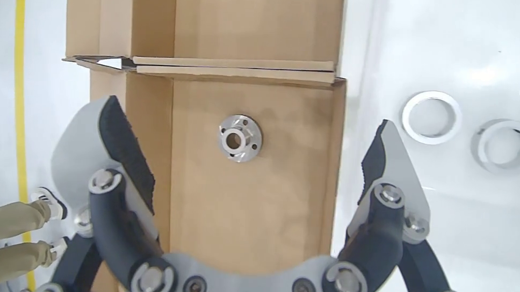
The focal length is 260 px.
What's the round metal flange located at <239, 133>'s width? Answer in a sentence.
Width-wise, the round metal flange located at <239, 133> comes in at 1.9 inches.

